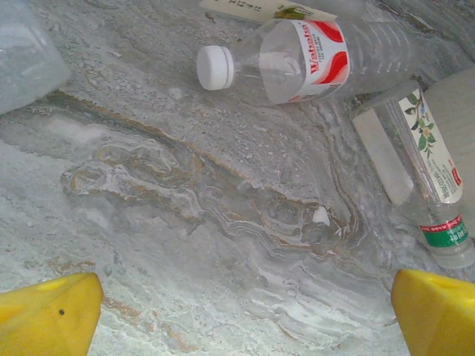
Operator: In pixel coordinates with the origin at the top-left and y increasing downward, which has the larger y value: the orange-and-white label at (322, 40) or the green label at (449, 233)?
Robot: The green label.
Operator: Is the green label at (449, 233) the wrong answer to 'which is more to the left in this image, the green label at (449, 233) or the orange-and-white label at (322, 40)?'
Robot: Yes.
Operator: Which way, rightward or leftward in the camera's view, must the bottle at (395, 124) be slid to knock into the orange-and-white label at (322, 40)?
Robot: Leftward.
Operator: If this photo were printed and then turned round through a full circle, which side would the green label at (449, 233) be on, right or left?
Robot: Right.
